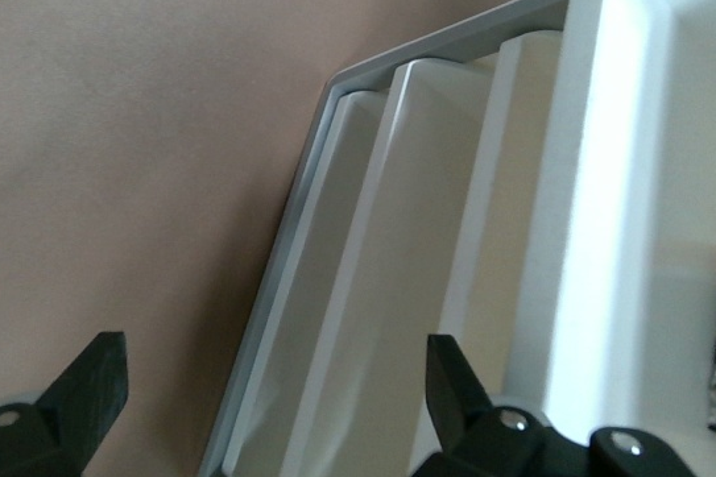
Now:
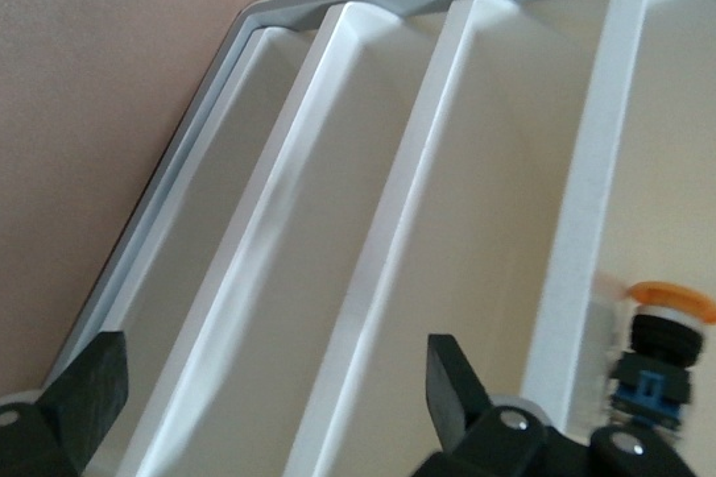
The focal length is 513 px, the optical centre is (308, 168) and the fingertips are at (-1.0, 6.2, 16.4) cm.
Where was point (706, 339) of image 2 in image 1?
out of view
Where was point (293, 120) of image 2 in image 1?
[378, 172]
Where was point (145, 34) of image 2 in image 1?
[249, 124]
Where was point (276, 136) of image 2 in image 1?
[366, 187]
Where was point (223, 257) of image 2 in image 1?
[339, 290]
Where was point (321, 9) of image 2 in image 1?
[391, 70]
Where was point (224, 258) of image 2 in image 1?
[340, 291]
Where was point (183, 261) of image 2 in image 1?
[312, 300]
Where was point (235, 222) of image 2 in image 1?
[345, 258]
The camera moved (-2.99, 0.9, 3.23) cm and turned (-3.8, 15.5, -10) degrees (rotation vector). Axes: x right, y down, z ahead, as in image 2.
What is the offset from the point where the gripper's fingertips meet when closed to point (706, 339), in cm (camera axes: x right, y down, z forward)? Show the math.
In image 1: out of view, so can't triangulate
Estimated depth: about 24.6 cm
Right of the camera: about 19.3 cm
Down from the camera: about 8.3 cm
From the fingertips = (right, down, depth) - fingertips = (19.3, 8.3, 24.6) - (-1.0, 6.2, 16.4) = (20.3, 2.1, 8.2) cm
Is that point where the fingertips would close? no
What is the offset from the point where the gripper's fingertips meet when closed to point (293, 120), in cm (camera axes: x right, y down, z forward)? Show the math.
In image 1: (378, 172)
Lens distortion: small
Without the rotation = (378, 172) rotated by (3.8, -15.5, 10) degrees = (240, 138)
Parallax in x = 240 - 293 = -53 px
Pixels from centre = 240 - 308 = -68 px
Depth = (focal length * move right - pixels from centre * move ahead) / parallax = (513 * (-2.99) - (-68) * 3.23) / (-53) = (-1533.87 - (-219.64)) / (-53) = -1314.23 / (-53) = 24.8 cm
Right of the camera = (x - centre x) * depth / focal length = (293 - 308) * 24.8 / 513 = -0.7 cm
Down from the camera = (y - centre y) * depth / focal length = (120 - 168) * 24.8 / 513 = -2.3 cm
From the fingertips = (right, down, depth) - fingertips = (-0.7, -2.3, 24.8) - (-1.0, 6.2, 16.4) = (0.3, -8.5, 8.4) cm
Is that point where the fingertips would close? no
